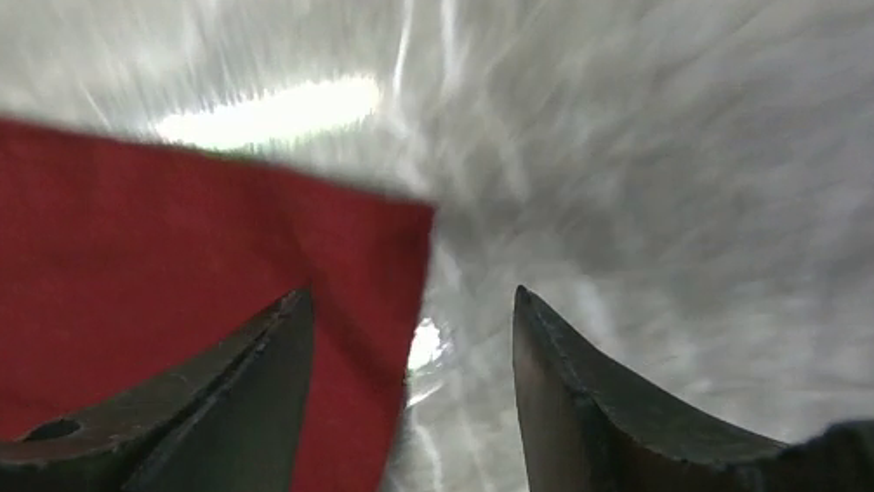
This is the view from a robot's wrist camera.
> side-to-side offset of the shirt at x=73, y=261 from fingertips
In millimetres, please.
98mm to the left
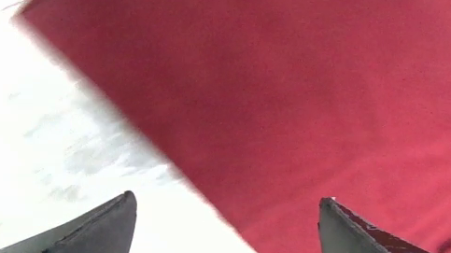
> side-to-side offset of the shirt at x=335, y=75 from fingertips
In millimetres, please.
58mm to the right
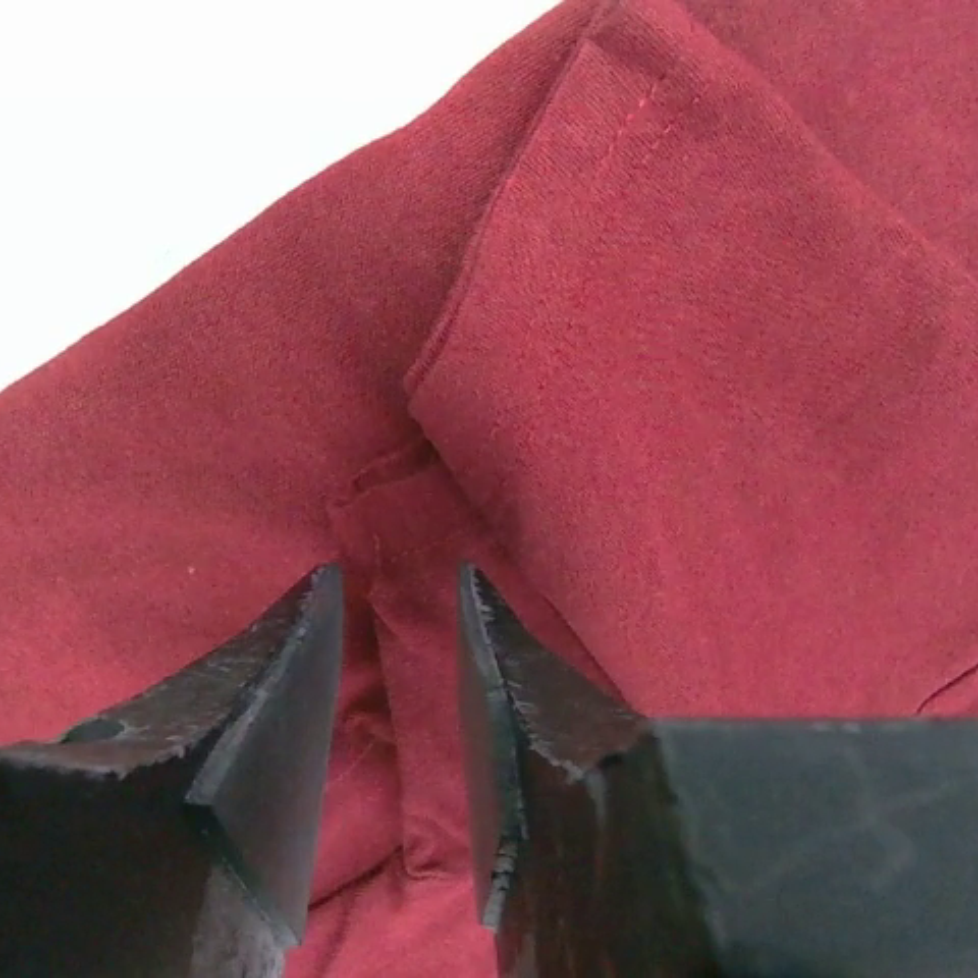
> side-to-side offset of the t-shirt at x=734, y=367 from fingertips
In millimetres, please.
65mm to the right
